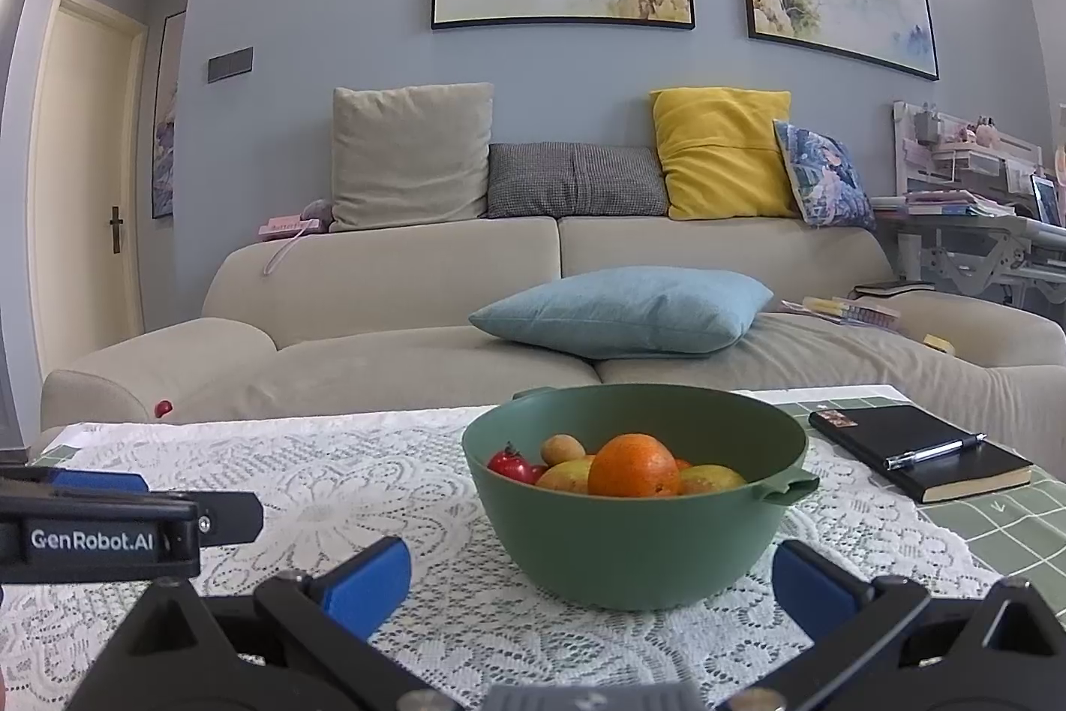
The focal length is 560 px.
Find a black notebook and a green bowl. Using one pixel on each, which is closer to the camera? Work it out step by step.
Black notebook: at (875, 432), depth ≈ 49.8 cm
Green bowl: at (637, 540), depth ≈ 23.9 cm
Compare the depths: 23.9 < 49.8
Answer: green bowl
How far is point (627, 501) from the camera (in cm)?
22.8
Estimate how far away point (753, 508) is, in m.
0.246
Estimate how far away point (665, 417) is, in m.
0.405
